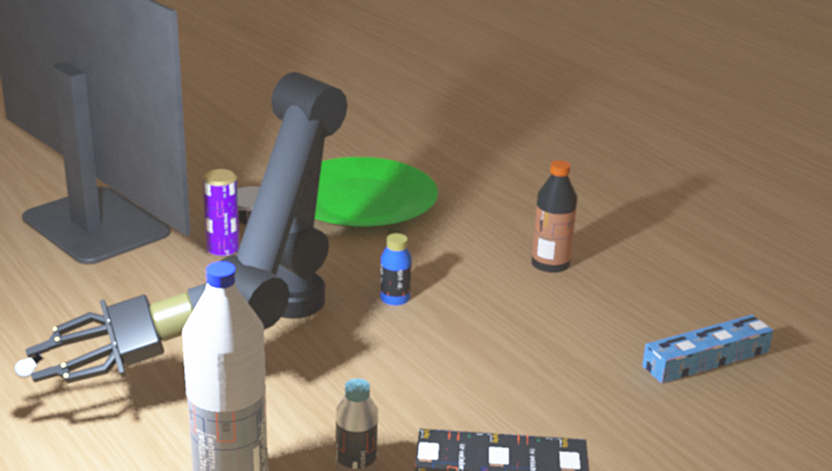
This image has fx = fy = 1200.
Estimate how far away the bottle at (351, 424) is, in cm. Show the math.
Actual size ≈ 4.9 cm
Edge pixels: (336, 424), (377, 424)
Apparent size = 377 - 336 = 41 px
Distance = focal length · actual size / apparent size = 1200 · 4.9 / 41 = 143.4 cm
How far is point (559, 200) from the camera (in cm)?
185.3
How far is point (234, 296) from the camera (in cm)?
128.6
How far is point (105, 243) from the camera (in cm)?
192.2
